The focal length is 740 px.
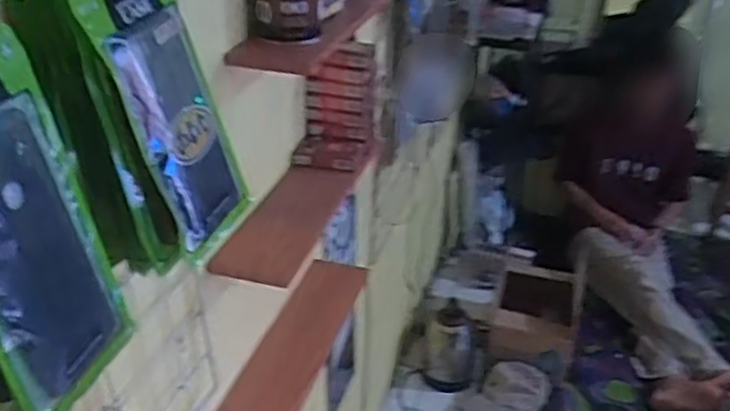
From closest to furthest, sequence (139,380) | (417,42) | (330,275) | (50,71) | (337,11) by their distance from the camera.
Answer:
(50,71), (139,380), (337,11), (330,275), (417,42)

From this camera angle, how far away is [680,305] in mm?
2372

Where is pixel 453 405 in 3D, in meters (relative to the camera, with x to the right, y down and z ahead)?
(0.244, 0.552, 2.031)

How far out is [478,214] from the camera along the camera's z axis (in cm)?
268.9

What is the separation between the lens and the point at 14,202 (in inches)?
15.56

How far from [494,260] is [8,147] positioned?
85.73 inches

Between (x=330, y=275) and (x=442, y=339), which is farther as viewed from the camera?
(x=442, y=339)

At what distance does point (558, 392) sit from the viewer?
6.664 ft

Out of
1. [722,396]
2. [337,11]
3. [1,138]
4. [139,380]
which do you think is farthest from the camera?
[722,396]

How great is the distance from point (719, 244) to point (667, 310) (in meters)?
0.52

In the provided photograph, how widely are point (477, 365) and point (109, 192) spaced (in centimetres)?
190.2

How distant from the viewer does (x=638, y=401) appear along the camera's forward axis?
6.739 feet

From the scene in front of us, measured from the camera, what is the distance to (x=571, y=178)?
9.205 feet

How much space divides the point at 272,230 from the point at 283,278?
0.06 meters

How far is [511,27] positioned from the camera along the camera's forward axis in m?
2.42

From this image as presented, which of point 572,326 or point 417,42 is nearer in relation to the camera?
point 417,42

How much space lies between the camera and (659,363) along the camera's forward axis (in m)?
2.17

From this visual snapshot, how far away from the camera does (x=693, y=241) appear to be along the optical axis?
2.66 metres

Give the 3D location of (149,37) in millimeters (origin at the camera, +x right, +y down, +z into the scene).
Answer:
(-150, -116, 514)

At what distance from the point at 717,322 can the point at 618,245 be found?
0.39 m

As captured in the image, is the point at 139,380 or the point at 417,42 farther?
the point at 417,42

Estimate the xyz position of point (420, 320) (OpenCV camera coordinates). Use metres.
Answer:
(0.173, 0.363, 2.321)

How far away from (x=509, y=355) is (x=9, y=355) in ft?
6.01
